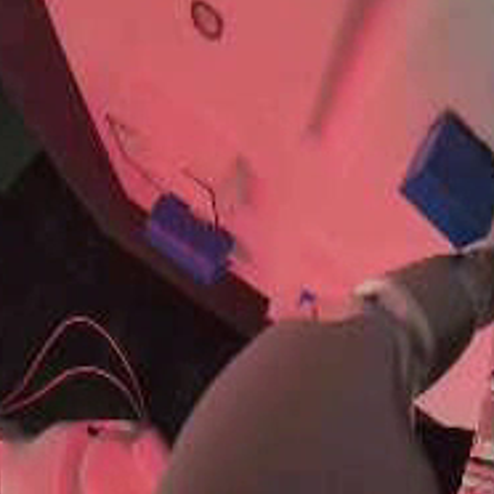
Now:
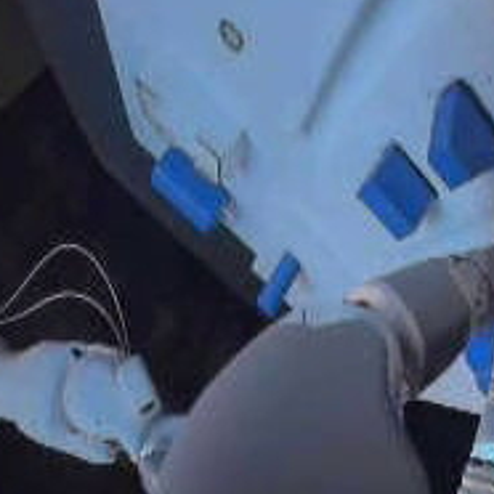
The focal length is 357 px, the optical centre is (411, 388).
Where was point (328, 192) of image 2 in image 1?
[352, 206]
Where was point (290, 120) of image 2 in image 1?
[295, 117]
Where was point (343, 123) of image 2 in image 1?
[368, 103]
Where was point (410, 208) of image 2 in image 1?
[477, 200]
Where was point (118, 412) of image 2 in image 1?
[137, 489]
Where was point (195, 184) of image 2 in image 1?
[193, 231]
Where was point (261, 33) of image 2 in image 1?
[243, 7]
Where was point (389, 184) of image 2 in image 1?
[446, 169]
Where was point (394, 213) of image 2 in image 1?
[456, 209]
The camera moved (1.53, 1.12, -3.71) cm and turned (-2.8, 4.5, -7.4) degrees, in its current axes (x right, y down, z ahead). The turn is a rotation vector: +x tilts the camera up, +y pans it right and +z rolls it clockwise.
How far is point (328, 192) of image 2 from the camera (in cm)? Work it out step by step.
In image 1: (352, 206)
Lens distortion: too large to triangulate
Depth ≈ 16.5 cm
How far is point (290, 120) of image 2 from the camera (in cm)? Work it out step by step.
In image 1: (295, 117)
Lens distortion: too large to triangulate
Depth ≈ 12.8 cm
